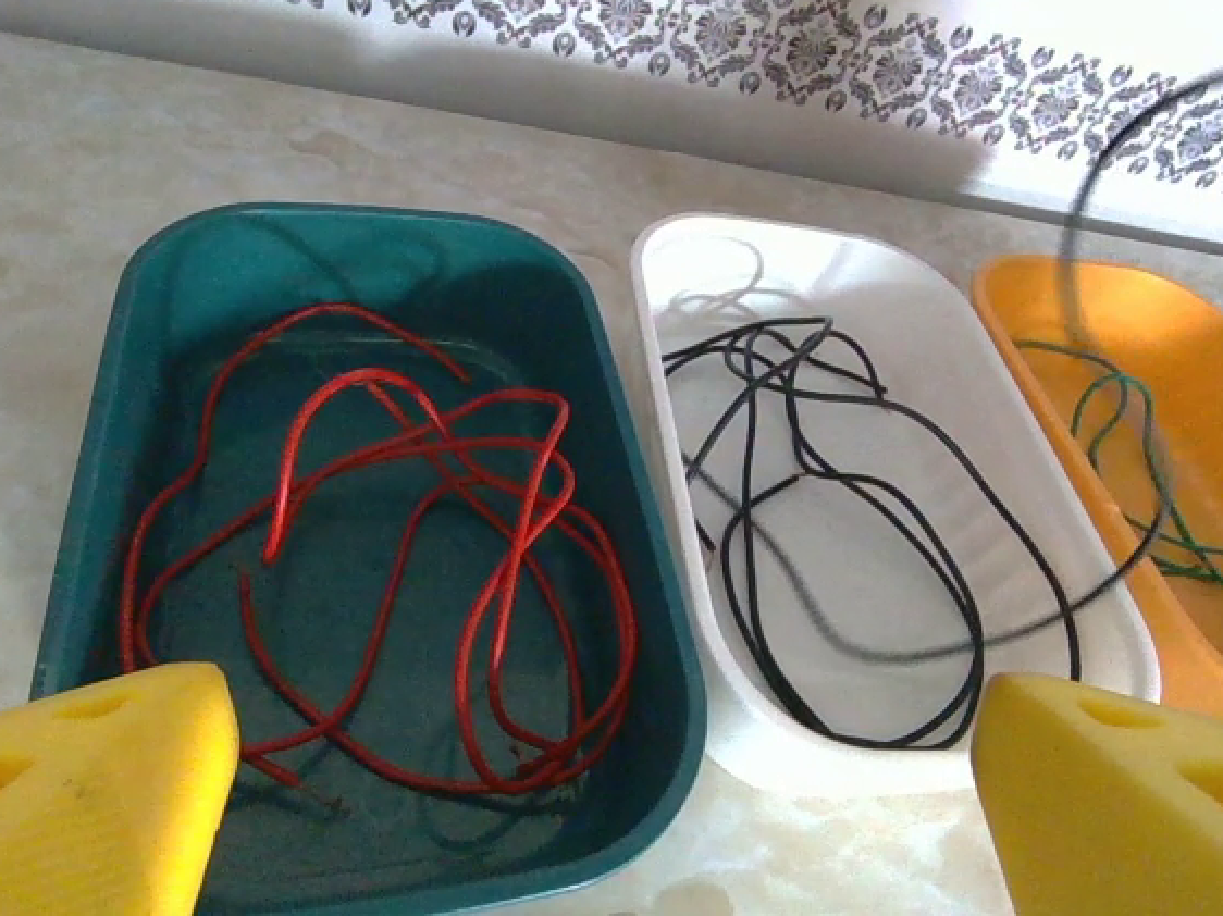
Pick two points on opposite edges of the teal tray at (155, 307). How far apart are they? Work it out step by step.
Physical span ≈ 16.6 cm
Edges: (57, 560), (673, 560)
Span in the image = 673 - 57 = 616 px
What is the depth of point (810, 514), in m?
0.37
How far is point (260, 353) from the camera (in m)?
0.35
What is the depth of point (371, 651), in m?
0.28
